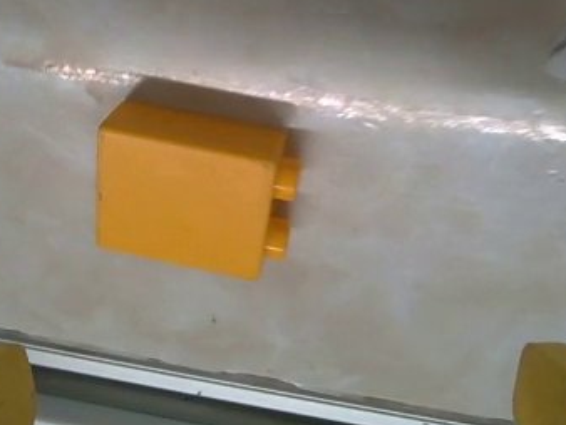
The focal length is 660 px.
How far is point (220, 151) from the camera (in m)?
0.135
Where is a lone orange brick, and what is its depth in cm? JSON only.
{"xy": [191, 188], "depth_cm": 14.0}
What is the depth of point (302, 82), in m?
0.142
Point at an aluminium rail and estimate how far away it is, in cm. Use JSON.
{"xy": [236, 422], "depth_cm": 19.7}
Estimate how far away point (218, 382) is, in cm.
18.7
